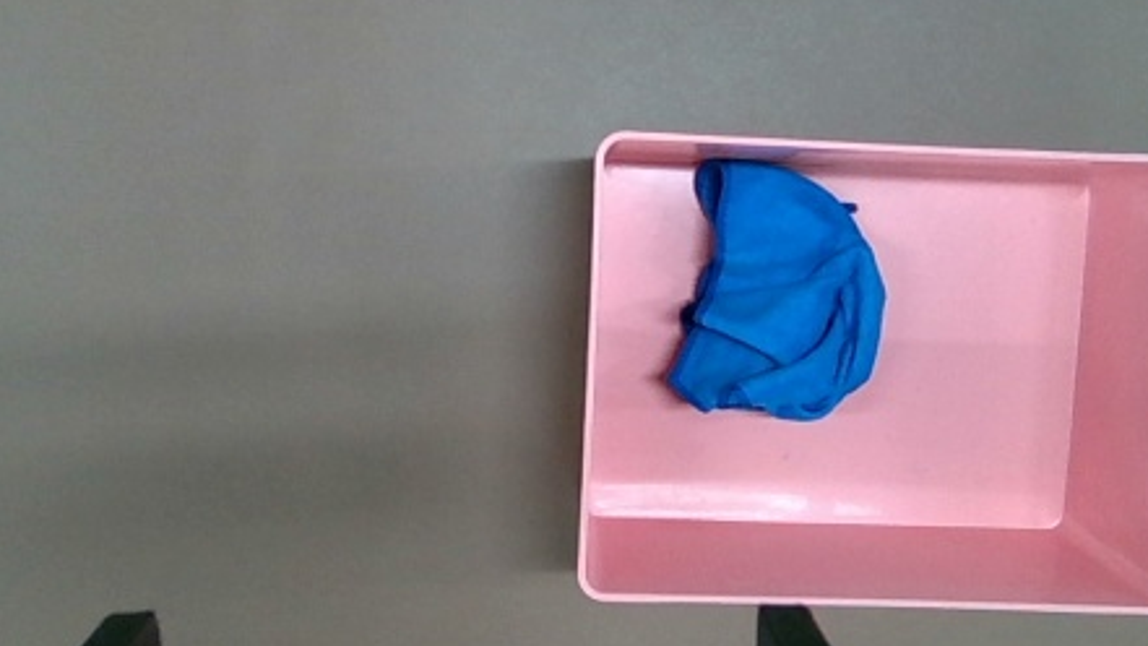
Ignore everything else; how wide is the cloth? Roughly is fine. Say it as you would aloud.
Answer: one hundred seven millimetres
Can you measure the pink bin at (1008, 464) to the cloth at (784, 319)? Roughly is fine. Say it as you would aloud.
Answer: one hundred ninety millimetres
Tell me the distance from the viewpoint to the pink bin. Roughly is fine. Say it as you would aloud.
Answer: six hundred twenty-five millimetres
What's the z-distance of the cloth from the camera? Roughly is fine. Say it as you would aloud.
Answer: five hundred sixty-nine millimetres
